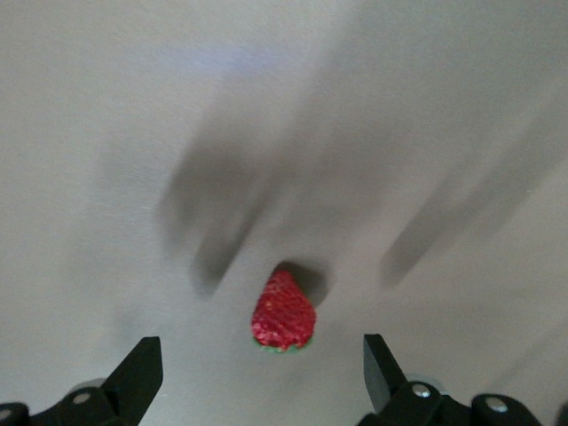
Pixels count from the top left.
Can you estimate how far the point at (72, 114) is from the point at (35, 232), in centimetres? Round it.
6 cm
Estimate the distance from the camera to the point at (459, 176). Give it in centimetres. Round it.
15 cm
What is the distance between the camera and the point at (35, 232), in centimetres? Round it.
15 cm
ok so the point at (365, 224) and the point at (72, 114), which one is further away from the camera in this shot
the point at (365, 224)
Which sits closer to the camera, the point at (159, 362) or the point at (472, 284), in this frame?
the point at (159, 362)
Camera-to-point at (520, 32) range, in centimetres? Round it.
13 cm
Can you measure the point at (159, 362) to the point at (365, 224), in centimetres? Round it.
11 cm
